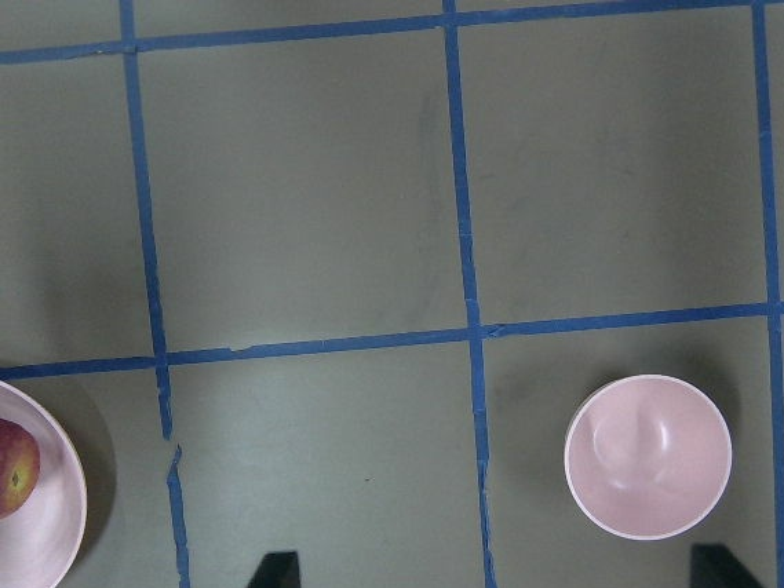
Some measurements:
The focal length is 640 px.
If a plan requires the apple to be right of the gripper in the camera view, is that requirement met? Answer in JSON. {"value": "no"}
Suppose the picture is rotated 360 degrees. Which side of the gripper would the apple then be on, right or left? Answer in JSON. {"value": "left"}
